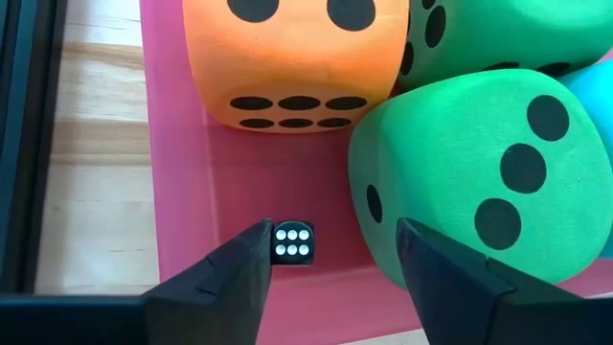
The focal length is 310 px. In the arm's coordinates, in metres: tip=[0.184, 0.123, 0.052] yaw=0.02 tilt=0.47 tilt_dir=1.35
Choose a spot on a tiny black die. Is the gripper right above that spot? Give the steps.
Tiny black die: pixel (287, 251)
Going straight down, the gripper lands at: (312, 221)
Gap right in the picture ≈ -0.018 m
Gap up in the picture ≈ -0.007 m
Picture right, in the arm's axes = (cos(yaw), sin(yaw)) = (cos(0.02), sin(0.02)) = (1.000, 0.020)
Picture up, in the arm's axes = (-sin(yaw), cos(yaw)) = (-0.020, 1.000)
Move = gap right · picture right + gap up · picture up = -0.018 · (1.000, 0.020) + (-0.007) · (-0.020, 1.000) = (-0.018, -0.007) m
New position = tip + move = (0.184, 0.123) + (-0.018, -0.007) = (0.166, 0.116) m
Distance to move = √((-0.018)² + (-0.007)²) = 0.019 m
Lined up (within 0.02 m)? 0.019 < 0.02, so yes
